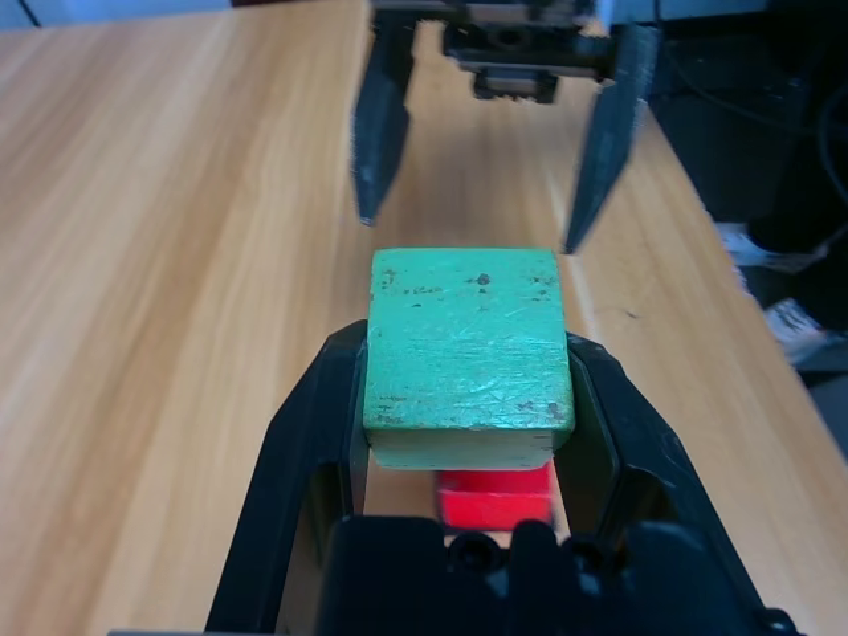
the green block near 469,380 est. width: 0.041 m
